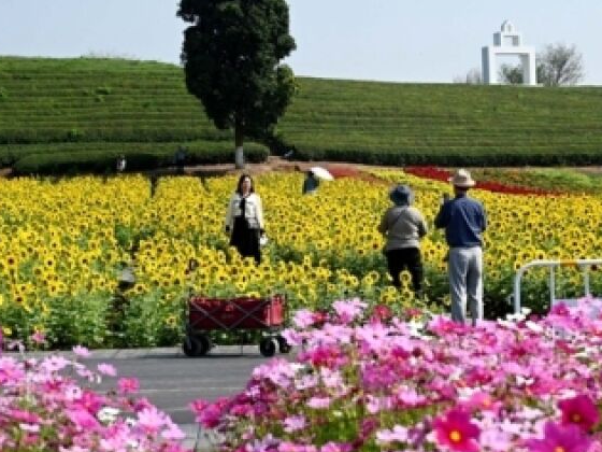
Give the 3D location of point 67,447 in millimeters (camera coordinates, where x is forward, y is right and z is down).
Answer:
(6862, -961, 910)

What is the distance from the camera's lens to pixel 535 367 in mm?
7036

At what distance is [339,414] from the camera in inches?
281

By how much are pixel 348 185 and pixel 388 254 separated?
2503 cm

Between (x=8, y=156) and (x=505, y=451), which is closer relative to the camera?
(x=505, y=451)

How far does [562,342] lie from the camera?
7.71 m

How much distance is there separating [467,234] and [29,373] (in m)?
8.95

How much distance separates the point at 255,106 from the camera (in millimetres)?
61782

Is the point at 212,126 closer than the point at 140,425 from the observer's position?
No

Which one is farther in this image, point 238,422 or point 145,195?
point 145,195

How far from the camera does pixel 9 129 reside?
75250 mm

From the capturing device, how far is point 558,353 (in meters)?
7.43

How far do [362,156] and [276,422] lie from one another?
206 ft

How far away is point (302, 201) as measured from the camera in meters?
33.3

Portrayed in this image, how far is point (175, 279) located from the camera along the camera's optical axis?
20.1m

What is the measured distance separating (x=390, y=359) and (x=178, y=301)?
485 inches

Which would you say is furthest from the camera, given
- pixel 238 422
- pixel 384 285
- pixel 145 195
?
pixel 145 195

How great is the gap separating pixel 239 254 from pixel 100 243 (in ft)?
15.4

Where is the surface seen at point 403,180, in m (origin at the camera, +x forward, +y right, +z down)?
(51.76, 3.21, -1.43)

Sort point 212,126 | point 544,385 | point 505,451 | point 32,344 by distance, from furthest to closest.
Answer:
1. point 212,126
2. point 32,344
3. point 544,385
4. point 505,451

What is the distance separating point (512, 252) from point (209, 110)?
40.8m

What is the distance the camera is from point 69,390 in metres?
7.29

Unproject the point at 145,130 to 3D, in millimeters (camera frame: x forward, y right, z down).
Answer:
(75144, -6978, -4277)
